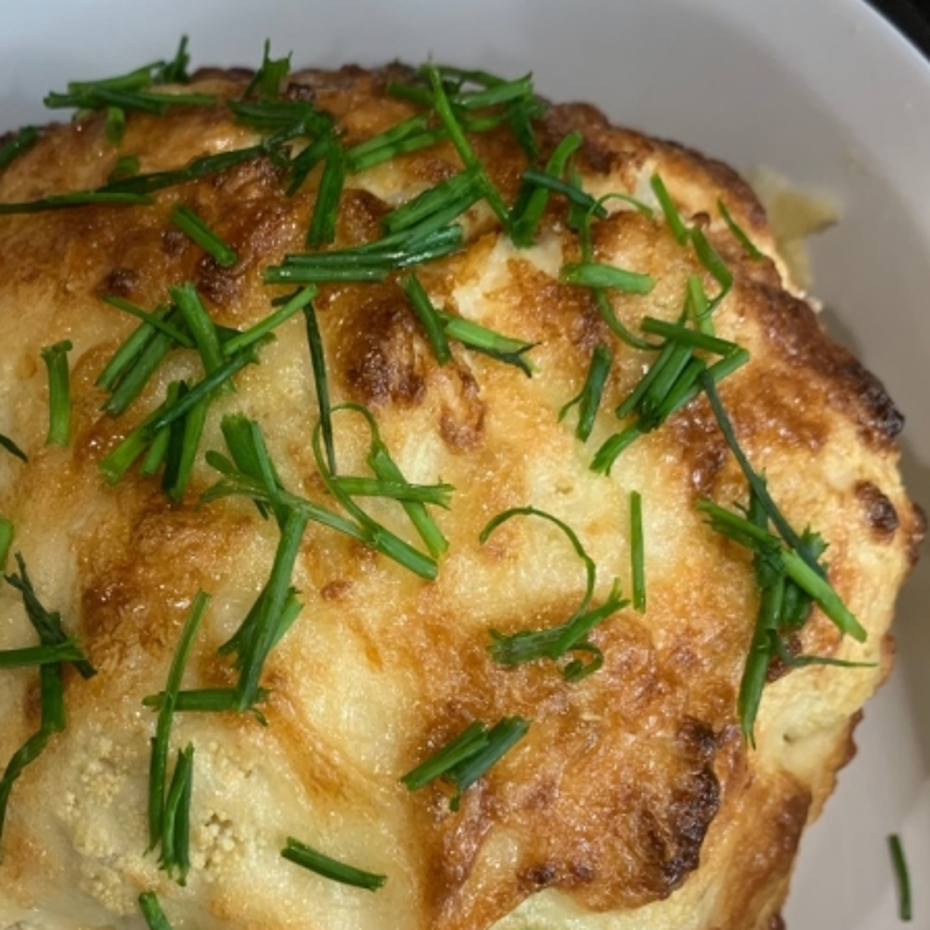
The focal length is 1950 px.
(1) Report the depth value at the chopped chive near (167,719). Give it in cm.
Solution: 27.2 cm
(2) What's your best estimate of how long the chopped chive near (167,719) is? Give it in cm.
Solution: 3.7 cm
